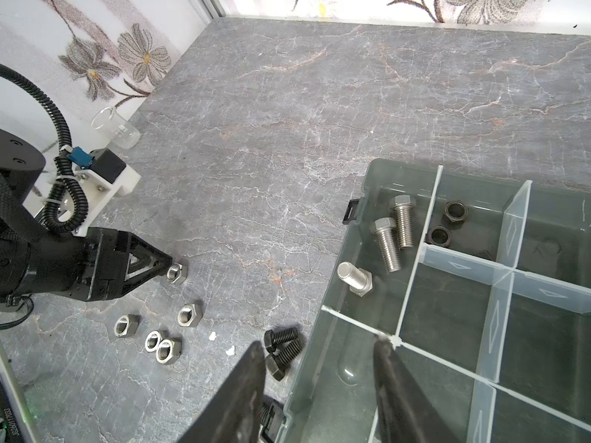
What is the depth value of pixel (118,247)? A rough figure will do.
Around 0.27 m.
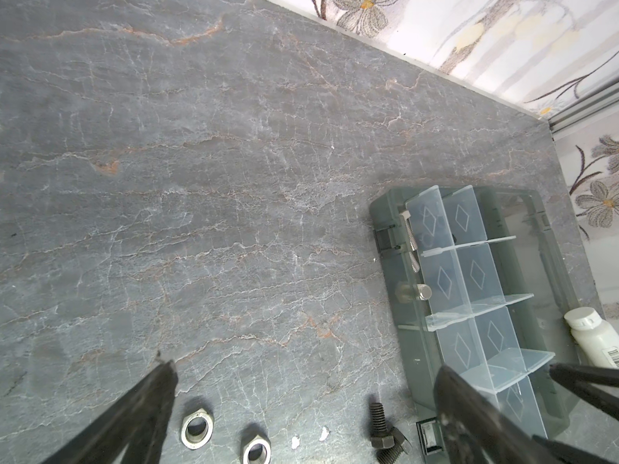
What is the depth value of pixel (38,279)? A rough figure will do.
Around 0.19 m.
